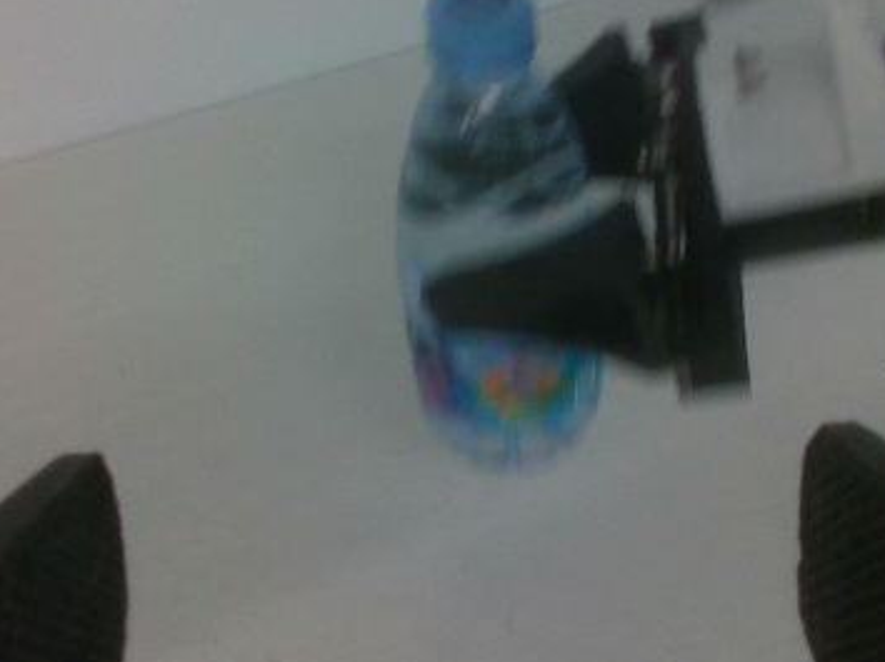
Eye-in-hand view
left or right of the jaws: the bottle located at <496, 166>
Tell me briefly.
The lateral correction needed for the bottle located at <496, 166> is to the right.
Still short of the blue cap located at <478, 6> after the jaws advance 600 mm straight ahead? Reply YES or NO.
NO
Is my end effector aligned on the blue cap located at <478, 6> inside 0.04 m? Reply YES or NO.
YES
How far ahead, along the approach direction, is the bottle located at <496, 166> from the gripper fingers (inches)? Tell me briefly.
The approach depth from the fingertips to the bottle located at <496, 166> is about 8.5 in.
